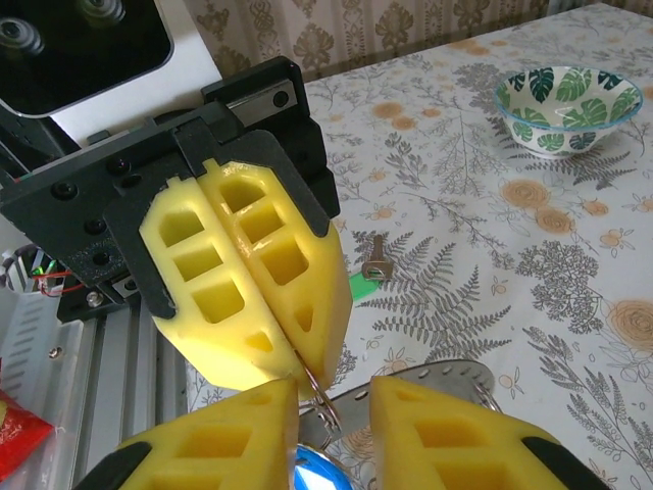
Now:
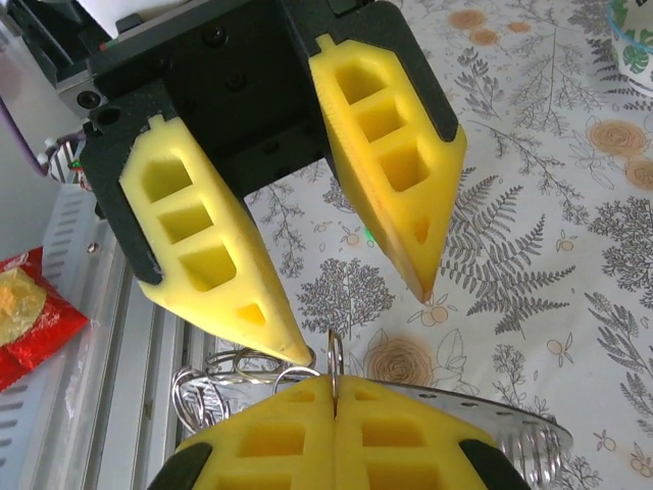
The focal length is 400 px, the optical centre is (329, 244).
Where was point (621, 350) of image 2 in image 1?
[562, 374]
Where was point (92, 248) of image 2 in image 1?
[55, 353]
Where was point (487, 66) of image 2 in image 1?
[410, 146]
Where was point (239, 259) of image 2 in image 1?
moved
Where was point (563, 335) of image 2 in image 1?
[511, 369]
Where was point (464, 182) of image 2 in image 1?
[405, 245]
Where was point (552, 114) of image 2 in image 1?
[469, 180]
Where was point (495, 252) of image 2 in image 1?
[440, 304]
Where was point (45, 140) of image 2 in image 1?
[3, 253]
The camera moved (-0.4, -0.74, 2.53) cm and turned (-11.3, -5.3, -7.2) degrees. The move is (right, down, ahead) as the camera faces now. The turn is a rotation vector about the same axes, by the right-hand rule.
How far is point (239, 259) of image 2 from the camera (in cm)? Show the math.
In image 1: it moved, so can't triangulate
Depth ≈ 9.0 cm
